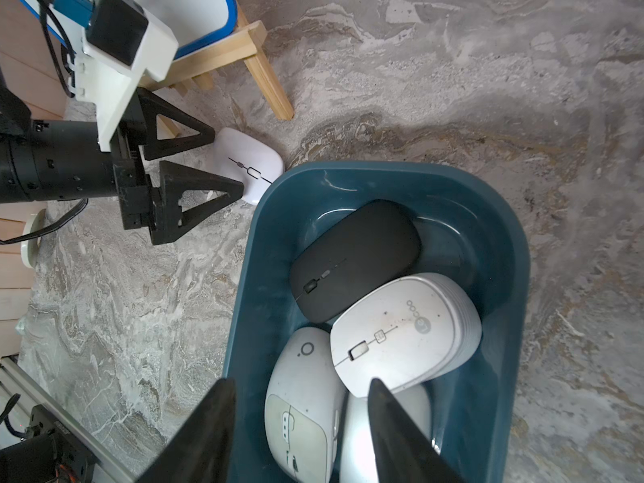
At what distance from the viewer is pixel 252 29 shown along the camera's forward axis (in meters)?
0.192

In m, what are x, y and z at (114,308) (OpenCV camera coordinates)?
(-0.311, 0.094, 0.381)

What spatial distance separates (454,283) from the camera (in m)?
0.191

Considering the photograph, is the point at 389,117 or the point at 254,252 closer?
the point at 254,252

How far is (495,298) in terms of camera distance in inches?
6.49

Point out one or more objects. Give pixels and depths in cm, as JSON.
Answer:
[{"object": "black mouse", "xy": [357, 259], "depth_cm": 21.3}, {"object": "storage box", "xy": [516, 250], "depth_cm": 13.8}, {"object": "white mouse", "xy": [402, 330], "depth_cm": 17.8}]

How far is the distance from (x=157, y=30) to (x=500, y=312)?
25.6cm

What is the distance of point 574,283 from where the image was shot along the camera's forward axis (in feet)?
0.583

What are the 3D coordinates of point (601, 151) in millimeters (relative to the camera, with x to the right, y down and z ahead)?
(170, -52, 179)

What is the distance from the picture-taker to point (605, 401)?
6.58 inches

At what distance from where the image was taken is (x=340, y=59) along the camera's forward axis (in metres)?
0.263

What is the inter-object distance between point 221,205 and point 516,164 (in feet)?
0.775

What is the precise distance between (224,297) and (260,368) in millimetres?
96

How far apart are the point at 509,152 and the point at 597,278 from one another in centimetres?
8.8

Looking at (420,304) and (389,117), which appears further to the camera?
(389,117)

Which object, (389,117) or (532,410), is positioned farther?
(389,117)

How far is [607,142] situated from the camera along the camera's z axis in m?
0.178

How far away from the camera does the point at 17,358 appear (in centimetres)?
51.9
